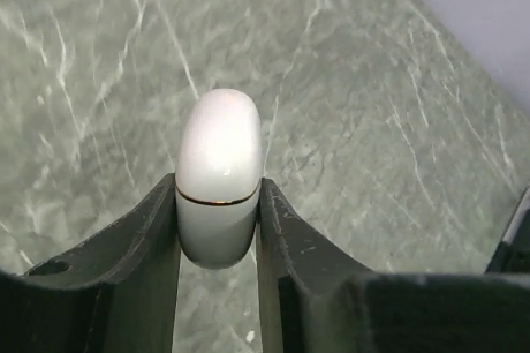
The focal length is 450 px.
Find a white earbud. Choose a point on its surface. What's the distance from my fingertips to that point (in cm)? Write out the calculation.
Where the fingertips would meet: pixel (222, 187), depth ≈ 14.9 cm
White earbud: pixel (220, 158), depth ≈ 11.5 cm
Forward = object depth - fingertip depth = 11.5 - 14.9 = -3.4 cm
Right of the fingertips ≈ 0.1 cm
Down from the fingertips ≈ -1.1 cm
Total distance = √(forward² + right² + down²) = √((-3.4)² + 0.1² + (-1.1)²) = 3.6 cm
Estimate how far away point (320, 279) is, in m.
0.071
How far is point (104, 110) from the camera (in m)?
0.348
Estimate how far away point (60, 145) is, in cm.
32.0
